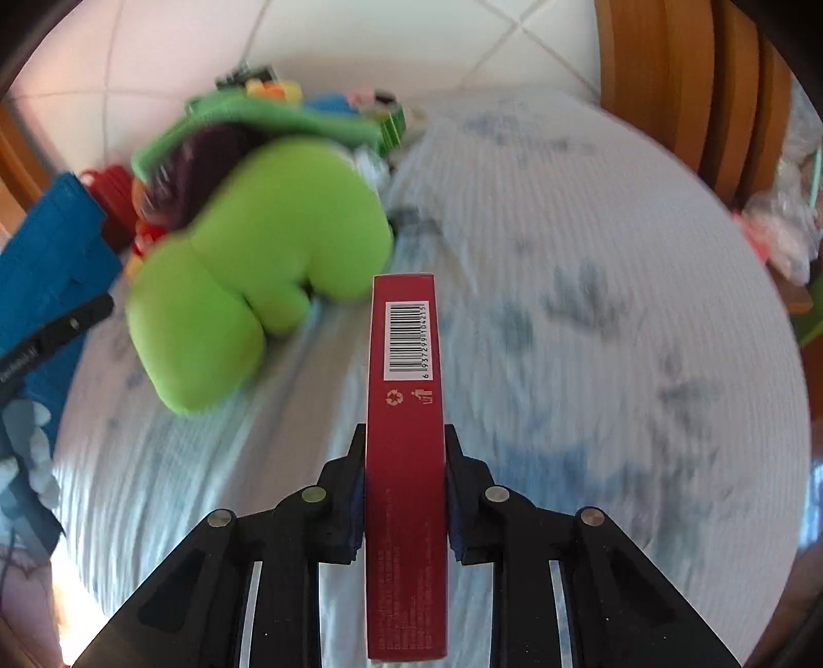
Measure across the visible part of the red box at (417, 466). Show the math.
Real size ≈ 2.5 cm
Edge pixels: (365, 468), (446, 466)
Size in the image = sqrt((446 - 365)^2 + (468 - 466)^2) = 81 px
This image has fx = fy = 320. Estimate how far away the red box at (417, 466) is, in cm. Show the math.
Distance = focal length * real size / size in the image = 320 * 2.5 / 81 = 9.9 cm
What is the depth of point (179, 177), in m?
0.140
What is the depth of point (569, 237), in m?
0.200
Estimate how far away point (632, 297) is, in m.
0.164
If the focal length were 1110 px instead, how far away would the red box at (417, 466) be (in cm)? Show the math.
Distance = focal length * real size / size in the image = 1110 * 2.5 / 81 = 34.3 cm
